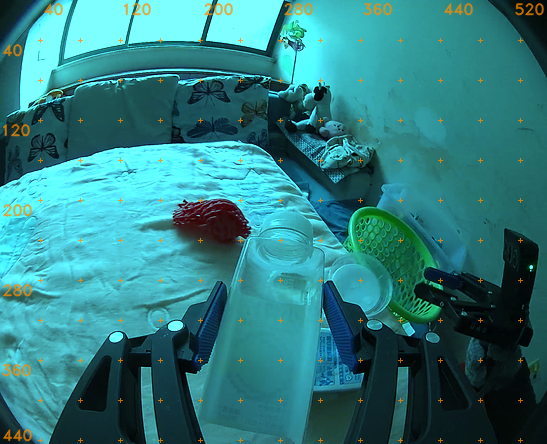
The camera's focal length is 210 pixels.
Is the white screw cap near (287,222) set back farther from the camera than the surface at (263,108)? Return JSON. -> {"value": false}
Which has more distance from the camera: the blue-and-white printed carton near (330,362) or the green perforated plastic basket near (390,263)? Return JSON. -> {"value": "green perforated plastic basket"}
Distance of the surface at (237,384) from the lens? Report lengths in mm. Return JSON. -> {"value_mm": 76}
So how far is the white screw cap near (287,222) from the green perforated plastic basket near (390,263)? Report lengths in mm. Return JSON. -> {"value_mm": 464}
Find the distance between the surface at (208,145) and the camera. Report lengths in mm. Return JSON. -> {"value_mm": 468}
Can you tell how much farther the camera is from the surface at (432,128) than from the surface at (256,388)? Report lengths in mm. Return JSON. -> {"value_mm": 604}
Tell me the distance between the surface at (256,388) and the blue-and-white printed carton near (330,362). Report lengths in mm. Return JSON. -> {"value_mm": 111}
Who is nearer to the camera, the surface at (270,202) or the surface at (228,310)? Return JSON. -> {"value": "surface at (228,310)"}
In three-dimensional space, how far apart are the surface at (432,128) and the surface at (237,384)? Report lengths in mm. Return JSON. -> {"value_mm": 1120}
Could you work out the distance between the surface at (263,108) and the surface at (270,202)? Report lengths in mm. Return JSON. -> {"value_mm": 986}
